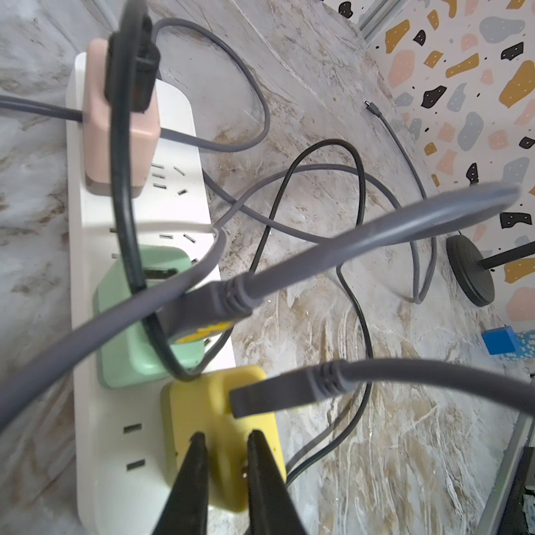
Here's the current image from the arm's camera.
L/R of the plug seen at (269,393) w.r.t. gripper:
right
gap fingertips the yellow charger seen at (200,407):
1.4 centimetres
